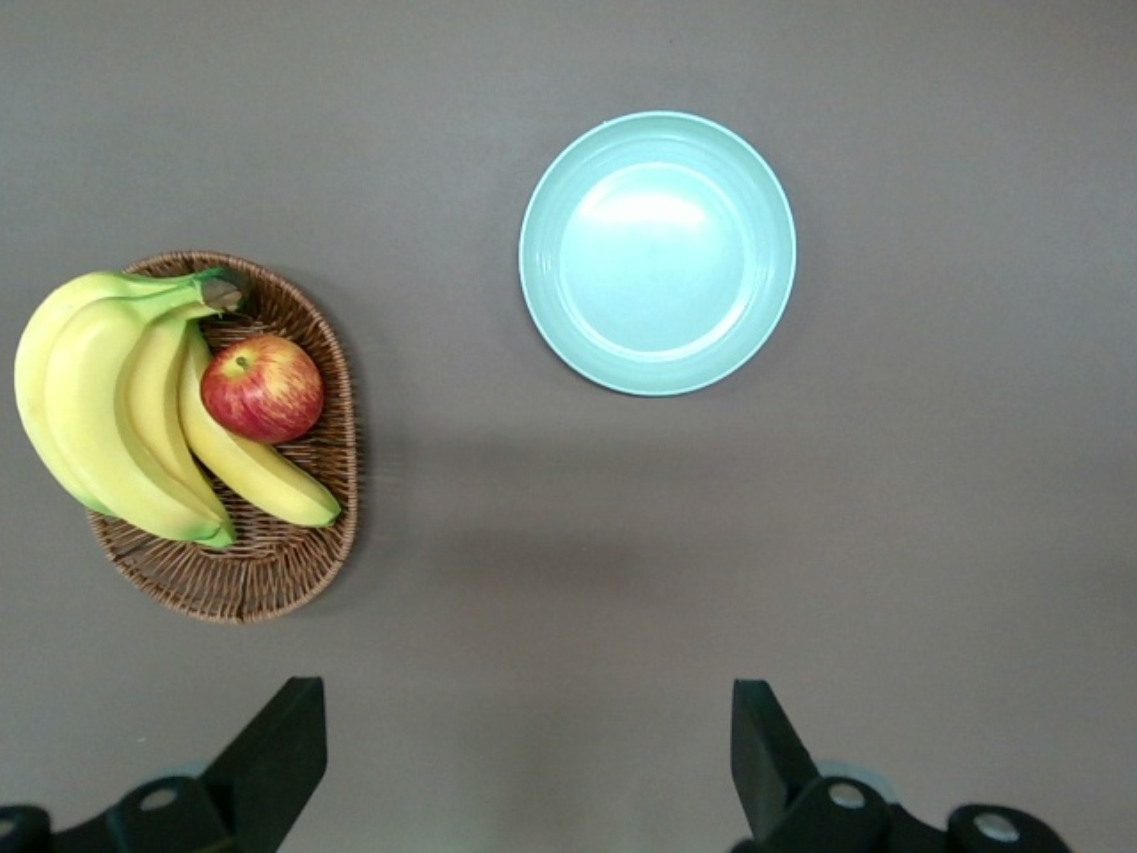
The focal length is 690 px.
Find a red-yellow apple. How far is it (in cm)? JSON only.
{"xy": [262, 386], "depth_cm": 45.7}
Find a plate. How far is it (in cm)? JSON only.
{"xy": [658, 253], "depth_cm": 50.7}
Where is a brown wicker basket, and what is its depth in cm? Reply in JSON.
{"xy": [278, 564], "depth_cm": 54.3}
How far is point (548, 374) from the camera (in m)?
0.528
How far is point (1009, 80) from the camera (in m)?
0.492
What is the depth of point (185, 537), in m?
0.466
